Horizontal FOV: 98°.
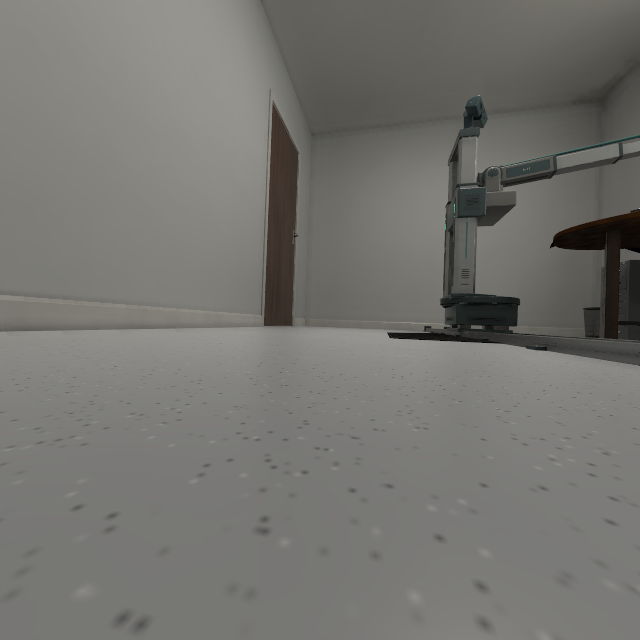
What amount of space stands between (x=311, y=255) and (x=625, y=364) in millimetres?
3359

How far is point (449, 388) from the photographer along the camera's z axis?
0.26 meters

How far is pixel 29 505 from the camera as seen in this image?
81 mm

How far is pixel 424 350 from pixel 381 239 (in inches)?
120.53

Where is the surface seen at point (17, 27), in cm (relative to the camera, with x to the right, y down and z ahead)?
(-84.2, -81.4, 77.0)

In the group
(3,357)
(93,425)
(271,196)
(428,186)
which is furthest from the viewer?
(428,186)

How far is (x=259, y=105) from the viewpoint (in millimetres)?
2205

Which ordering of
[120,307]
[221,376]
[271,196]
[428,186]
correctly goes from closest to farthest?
[221,376] → [120,307] → [271,196] → [428,186]

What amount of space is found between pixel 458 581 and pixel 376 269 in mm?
3551

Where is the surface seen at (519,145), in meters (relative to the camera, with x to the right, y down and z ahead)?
(2.271, -1.986, 3.146)

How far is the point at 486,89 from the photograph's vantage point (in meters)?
2.88

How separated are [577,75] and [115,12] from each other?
3.86 meters

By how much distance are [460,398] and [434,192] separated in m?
3.73

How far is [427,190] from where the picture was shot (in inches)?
132.21

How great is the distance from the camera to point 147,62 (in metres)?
1.18

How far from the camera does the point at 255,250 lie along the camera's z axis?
7.297 ft

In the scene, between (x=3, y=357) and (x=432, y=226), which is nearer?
(x=3, y=357)

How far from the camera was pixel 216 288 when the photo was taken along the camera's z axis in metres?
1.73

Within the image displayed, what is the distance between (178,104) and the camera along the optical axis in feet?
4.47

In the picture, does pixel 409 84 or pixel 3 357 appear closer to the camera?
pixel 3 357

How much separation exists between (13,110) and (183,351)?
940 millimetres

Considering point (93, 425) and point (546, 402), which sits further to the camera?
point (546, 402)

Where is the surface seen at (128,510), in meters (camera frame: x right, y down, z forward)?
(-0.056, 0.056, 0.081)
